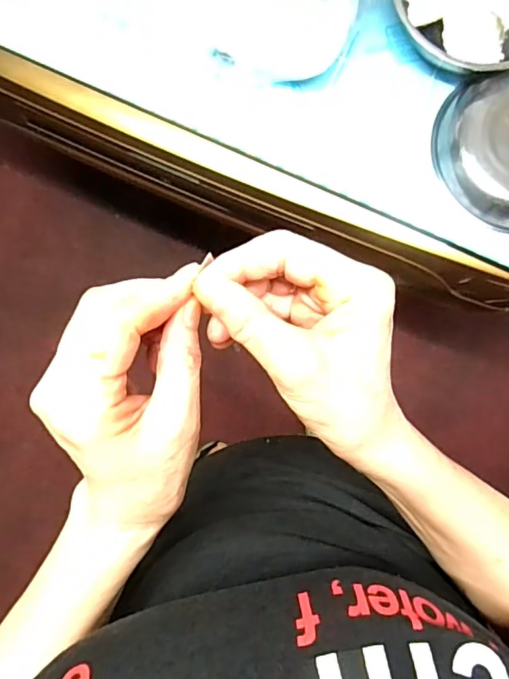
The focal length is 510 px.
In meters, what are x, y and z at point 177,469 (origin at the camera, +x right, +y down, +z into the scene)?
(-0.035, 0.060, 0.235)

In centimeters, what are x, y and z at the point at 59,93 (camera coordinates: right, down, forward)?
(-22.6, -28.4, 61.9)

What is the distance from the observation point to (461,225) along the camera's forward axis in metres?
0.562

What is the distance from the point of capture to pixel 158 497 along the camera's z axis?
23.6 cm

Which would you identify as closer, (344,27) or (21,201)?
(344,27)

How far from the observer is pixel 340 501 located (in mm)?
369

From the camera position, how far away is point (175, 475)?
0.772 ft

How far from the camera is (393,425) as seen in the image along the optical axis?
0.243 meters

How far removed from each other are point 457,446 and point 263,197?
953mm

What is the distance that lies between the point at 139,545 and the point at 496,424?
1255 millimetres

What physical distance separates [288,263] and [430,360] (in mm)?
1171

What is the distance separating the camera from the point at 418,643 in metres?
0.182

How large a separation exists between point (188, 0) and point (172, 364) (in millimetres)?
504

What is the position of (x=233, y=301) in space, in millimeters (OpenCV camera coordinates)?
(-9, -16, 229)

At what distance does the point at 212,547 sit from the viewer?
1.003 feet

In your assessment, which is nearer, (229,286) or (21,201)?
(229,286)

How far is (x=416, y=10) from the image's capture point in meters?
0.561

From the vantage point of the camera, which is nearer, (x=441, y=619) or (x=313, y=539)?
(x=441, y=619)

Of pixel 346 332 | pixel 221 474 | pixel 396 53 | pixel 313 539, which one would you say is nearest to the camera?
pixel 346 332

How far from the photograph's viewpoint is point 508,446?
50.65 inches

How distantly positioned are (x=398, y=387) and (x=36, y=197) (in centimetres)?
105.5

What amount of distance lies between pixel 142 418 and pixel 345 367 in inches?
3.61

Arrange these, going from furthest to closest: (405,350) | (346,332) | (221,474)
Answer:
(405,350), (221,474), (346,332)
